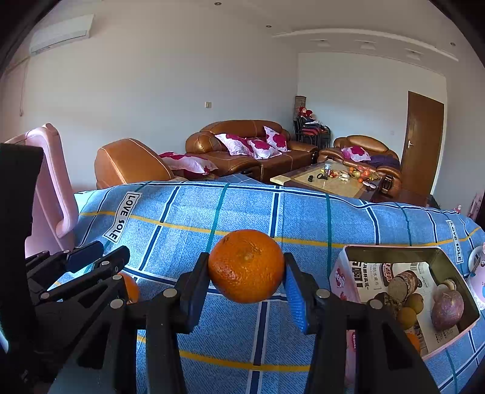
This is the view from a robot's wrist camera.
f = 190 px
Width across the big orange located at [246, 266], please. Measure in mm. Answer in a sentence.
The real-world width of the big orange located at [246, 266] is close to 42 millimeters.
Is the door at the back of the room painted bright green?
No, it is brown.
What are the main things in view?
Black gripper, orange fruit, striped blue cloth, box of produce, brown sofas, cushions, low table, door, air conditioner
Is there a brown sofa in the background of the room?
Yes, there is.
